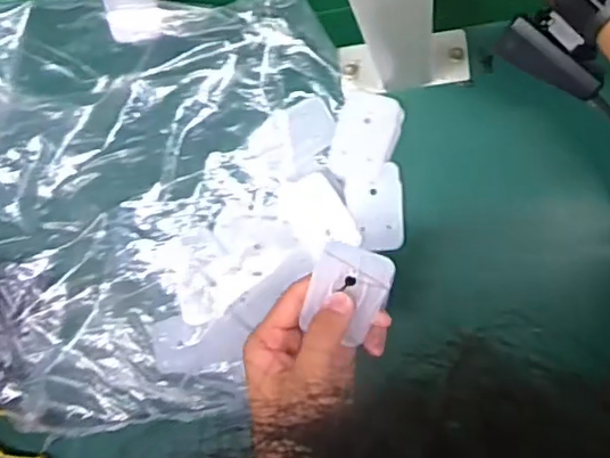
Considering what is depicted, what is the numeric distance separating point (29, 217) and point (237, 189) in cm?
16.0

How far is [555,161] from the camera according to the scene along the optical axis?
50.4 cm

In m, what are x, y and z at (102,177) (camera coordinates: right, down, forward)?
(-0.170, -0.044, 0.565)

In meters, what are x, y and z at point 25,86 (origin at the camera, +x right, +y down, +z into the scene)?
(-0.217, -0.111, 0.526)

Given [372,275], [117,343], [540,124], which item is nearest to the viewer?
[372,275]

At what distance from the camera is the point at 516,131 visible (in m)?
0.507

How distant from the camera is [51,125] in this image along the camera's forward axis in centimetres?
55.3

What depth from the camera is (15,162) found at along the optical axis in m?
0.500

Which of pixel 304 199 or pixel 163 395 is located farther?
pixel 163 395

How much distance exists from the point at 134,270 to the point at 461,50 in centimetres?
30.7

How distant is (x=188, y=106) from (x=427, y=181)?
0.191 m

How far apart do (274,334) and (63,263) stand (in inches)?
8.91

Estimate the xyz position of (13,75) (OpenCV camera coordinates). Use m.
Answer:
(-0.222, -0.117, 0.515)

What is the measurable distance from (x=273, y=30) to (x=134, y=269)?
219 millimetres

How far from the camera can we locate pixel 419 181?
0.513 metres

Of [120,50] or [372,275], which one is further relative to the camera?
[120,50]

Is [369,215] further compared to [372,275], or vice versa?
[369,215]

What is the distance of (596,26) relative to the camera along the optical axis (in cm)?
35.9

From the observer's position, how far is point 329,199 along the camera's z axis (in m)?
0.509

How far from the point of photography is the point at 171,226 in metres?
0.537

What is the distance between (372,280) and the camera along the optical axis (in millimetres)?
393

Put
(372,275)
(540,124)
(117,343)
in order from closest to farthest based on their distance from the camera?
(372,275)
(540,124)
(117,343)

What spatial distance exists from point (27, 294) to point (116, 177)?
0.117 meters
